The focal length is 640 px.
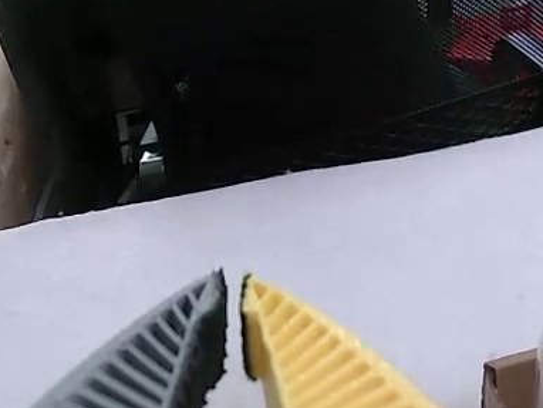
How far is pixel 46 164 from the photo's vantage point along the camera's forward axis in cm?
123.7

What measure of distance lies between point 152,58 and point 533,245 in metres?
0.35

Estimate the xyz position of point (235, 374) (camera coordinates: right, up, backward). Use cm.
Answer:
(-1.7, -7.9, -30.4)

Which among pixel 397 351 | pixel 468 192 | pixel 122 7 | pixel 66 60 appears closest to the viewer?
pixel 397 351

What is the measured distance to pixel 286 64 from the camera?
22.42 inches

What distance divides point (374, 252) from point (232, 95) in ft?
0.90

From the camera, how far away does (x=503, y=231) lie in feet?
1.20

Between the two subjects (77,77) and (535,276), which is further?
(77,77)

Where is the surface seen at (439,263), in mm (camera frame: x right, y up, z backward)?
(91, -32, -351)

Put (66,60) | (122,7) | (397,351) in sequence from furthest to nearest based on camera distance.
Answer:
(66,60) → (122,7) → (397,351)

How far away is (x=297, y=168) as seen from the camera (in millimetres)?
644

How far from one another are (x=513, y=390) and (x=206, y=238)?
8.50 inches

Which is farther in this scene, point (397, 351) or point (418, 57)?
point (418, 57)

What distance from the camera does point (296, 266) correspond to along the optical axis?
364mm

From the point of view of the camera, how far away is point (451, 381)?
29.0cm

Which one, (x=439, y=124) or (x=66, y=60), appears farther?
(x=66, y=60)

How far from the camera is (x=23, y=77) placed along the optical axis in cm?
121.3

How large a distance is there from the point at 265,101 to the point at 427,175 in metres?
0.22

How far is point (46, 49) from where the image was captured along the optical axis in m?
1.34

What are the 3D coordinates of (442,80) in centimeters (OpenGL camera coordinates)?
(16.2, 11.7, -60.0)

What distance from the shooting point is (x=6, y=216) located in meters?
1.05

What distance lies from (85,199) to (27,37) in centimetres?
36.3

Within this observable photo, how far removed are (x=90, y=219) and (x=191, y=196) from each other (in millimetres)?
68
